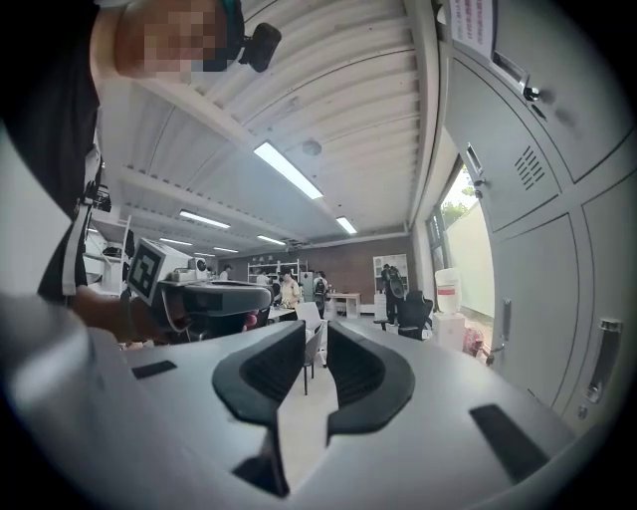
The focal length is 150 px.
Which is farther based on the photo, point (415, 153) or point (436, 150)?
point (415, 153)

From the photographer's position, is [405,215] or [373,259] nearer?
[405,215]

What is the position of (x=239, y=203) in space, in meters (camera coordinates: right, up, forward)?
(-1.760, 1.007, 3.083)

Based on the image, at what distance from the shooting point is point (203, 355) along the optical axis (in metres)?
0.05

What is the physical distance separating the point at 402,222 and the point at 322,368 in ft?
14.01

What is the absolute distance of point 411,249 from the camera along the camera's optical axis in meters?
4.18

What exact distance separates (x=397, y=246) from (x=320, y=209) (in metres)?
2.77

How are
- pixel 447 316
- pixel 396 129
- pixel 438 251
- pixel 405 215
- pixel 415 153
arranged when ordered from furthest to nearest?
1. pixel 405 215
2. pixel 438 251
3. pixel 415 153
4. pixel 396 129
5. pixel 447 316

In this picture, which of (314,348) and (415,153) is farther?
(415,153)

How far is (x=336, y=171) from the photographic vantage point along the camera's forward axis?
7.134 ft

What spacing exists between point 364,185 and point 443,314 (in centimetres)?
227.4

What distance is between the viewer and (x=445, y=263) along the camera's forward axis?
7.553 feet

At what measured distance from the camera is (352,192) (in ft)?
9.05

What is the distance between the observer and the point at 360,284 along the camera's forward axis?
4.63 metres

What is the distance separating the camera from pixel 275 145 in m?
1.31

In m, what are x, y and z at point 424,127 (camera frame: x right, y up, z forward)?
(1.134, 1.290, 1.126)

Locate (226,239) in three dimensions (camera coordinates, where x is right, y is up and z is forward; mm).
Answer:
(-3135, 306, 4698)

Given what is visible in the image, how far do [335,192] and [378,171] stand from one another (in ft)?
2.94

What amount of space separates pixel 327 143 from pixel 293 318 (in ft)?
9.03

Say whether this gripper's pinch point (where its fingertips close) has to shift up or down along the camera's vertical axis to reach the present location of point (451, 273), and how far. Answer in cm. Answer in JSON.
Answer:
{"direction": "down", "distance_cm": 20.1}

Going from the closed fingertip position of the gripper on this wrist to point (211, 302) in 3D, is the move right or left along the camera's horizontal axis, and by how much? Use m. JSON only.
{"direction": "left", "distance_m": 0.108}

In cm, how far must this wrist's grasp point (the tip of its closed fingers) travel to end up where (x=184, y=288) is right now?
13.9

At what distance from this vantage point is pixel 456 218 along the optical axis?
1.79 metres

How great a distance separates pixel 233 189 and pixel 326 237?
337.1 cm

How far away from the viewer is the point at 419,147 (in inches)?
59.56

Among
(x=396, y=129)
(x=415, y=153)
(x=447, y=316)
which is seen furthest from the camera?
(x=415, y=153)

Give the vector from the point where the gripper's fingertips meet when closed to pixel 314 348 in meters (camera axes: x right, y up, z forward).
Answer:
(-0.031, -0.978, 1.280)
